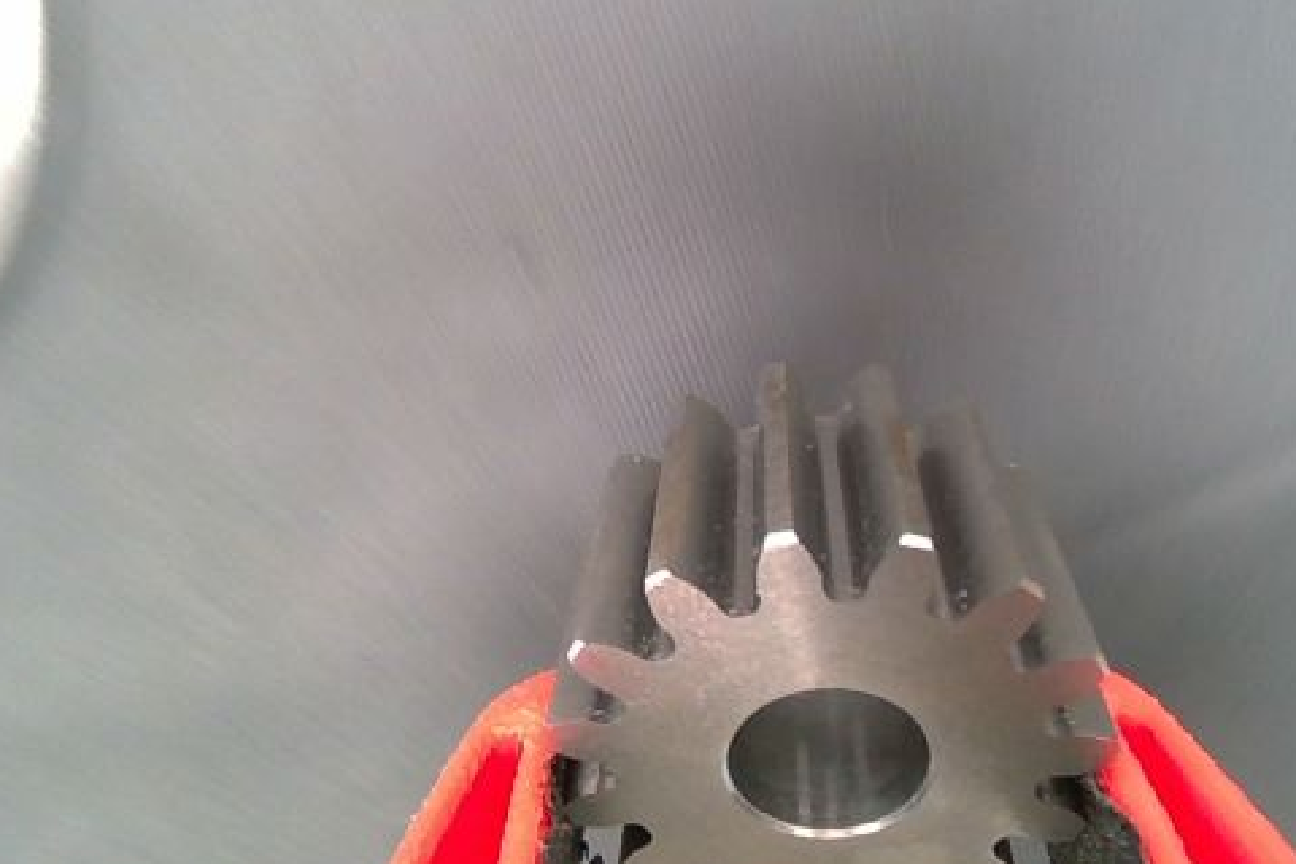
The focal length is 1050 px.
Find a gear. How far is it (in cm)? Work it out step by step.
Location: (835, 665)
Endpoints: (568, 649), (1097, 649)
Span in pixels = 1097 − 568 = 529 px
Real span ≈ 3.7 cm
Distance from the camera = focal length × real span / span in pixels = 1050 × 3.7 / 529 = 7.3 cm
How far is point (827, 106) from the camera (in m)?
0.13
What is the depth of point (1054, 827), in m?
0.08
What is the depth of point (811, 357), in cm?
14.1
